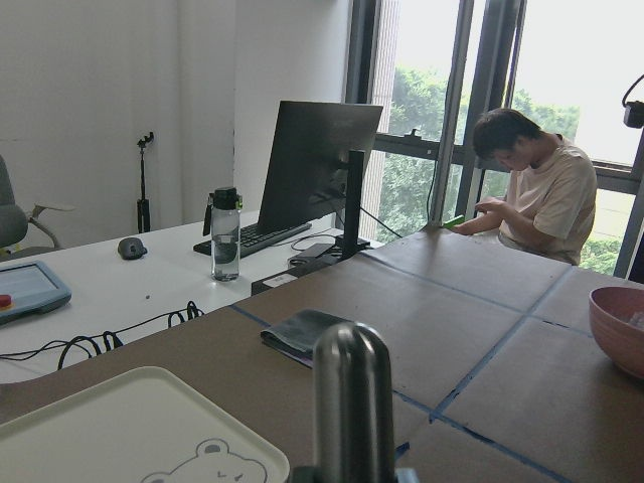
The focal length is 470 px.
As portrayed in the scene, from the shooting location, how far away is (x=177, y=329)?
743 mm

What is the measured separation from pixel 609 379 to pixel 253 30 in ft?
7.01

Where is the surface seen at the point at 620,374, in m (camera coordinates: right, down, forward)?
(0.460, 0.202, 0.720)

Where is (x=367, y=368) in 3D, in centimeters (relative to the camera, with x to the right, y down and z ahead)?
(1.2, 3.4, 12.7)

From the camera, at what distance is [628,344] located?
67.6 cm

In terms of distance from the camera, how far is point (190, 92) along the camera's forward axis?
2443 mm

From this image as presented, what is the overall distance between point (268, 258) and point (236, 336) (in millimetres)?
623

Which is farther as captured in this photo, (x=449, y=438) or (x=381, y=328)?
(x=381, y=328)

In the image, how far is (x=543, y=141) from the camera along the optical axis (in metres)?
1.80

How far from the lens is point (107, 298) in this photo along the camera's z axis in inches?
40.73

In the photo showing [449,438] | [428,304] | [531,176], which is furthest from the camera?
[531,176]

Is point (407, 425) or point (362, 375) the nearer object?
point (362, 375)

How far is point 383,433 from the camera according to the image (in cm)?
12.4

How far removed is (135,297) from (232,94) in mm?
1488

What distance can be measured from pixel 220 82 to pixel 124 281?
1.47m

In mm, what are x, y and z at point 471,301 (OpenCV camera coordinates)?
(297, 114, 934)

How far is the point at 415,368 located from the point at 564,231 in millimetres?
1353

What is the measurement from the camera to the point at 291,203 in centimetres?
115.4

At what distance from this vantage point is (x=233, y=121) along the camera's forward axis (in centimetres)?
231.3

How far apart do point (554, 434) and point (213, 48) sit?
223.1 cm

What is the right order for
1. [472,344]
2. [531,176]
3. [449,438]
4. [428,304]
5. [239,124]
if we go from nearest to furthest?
1. [449,438]
2. [472,344]
3. [428,304]
4. [531,176]
5. [239,124]

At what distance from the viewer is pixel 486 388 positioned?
65.8cm
